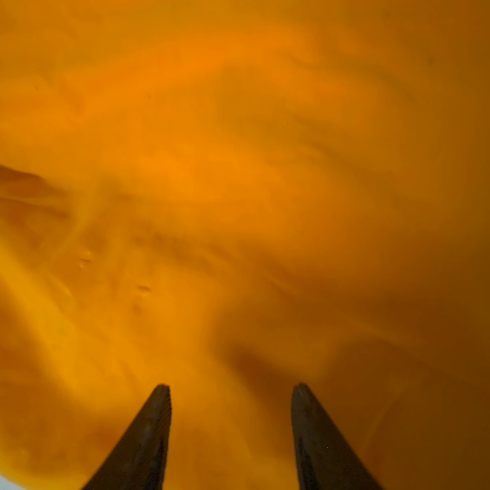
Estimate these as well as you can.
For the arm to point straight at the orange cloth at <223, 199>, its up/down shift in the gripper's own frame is 5 centimeters up.
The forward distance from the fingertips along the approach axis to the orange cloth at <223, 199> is 6 centimeters.
